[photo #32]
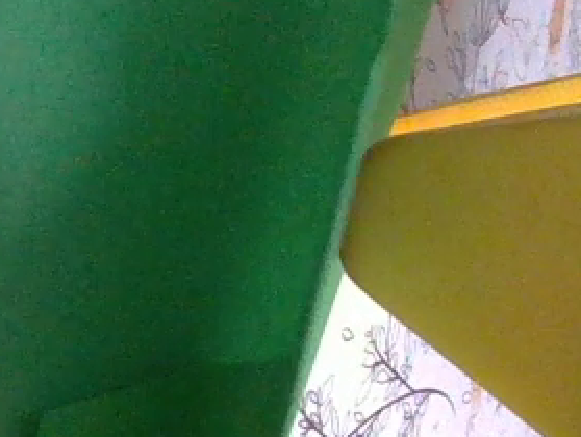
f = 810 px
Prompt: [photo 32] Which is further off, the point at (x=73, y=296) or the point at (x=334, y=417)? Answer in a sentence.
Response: The point at (x=334, y=417) is farther.

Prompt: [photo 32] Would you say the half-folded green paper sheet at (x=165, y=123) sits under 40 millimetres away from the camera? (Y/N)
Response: N

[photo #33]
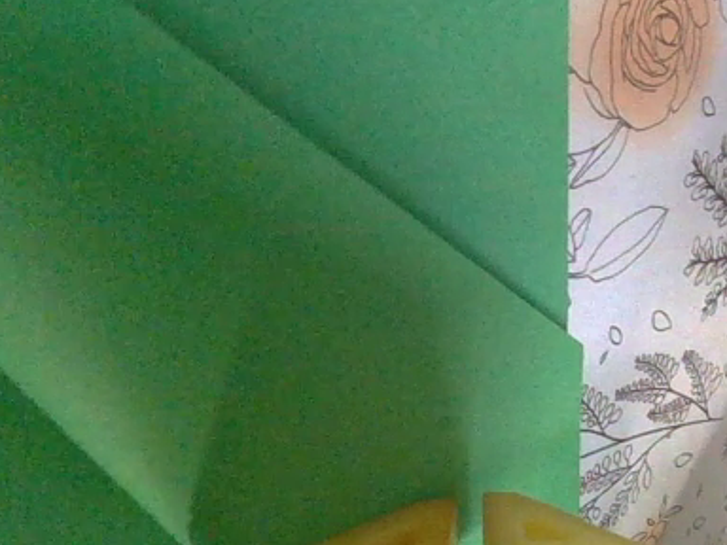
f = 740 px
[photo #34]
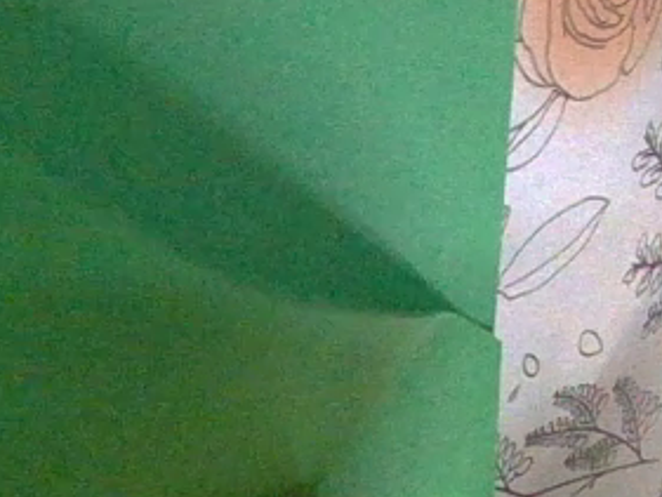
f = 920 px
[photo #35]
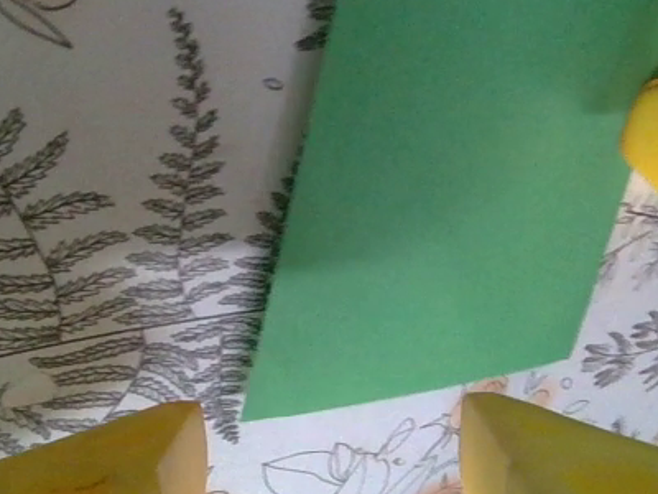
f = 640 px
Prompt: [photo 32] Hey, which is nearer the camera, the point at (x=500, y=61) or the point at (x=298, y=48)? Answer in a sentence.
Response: The point at (x=298, y=48) is nearer the lens.

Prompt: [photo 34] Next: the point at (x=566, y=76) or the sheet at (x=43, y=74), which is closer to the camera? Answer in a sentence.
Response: The sheet at (x=43, y=74) is nearer.

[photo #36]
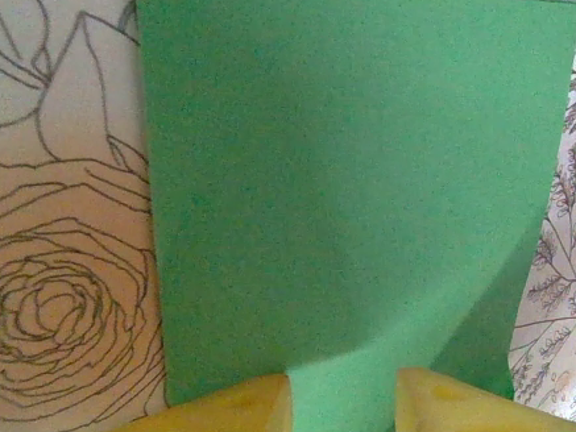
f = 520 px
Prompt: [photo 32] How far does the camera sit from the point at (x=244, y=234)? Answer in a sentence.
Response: The depth is 105 millimetres.

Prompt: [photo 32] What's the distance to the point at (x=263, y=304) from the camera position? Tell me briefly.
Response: 104 millimetres or so.

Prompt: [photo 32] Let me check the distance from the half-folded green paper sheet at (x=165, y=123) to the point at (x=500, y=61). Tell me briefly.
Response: 151 millimetres or so.

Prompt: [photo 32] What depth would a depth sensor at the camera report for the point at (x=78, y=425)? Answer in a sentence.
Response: Its depth is about 85 millimetres.

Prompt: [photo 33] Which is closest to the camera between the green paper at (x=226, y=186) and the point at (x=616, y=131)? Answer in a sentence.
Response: It looks like the green paper at (x=226, y=186) is nearer.

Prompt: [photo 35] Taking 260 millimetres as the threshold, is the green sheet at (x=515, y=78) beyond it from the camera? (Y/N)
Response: N

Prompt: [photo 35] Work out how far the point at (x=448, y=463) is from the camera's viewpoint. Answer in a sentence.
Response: It's roughly 170 millimetres from the lens.

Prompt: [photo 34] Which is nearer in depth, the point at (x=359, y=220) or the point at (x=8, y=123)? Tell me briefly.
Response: Should be the point at (x=8, y=123).

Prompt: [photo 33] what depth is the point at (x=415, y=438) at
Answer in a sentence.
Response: Its depth is about 84 millimetres.

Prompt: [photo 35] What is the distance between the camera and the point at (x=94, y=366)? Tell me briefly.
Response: Somewhere near 99 millimetres.

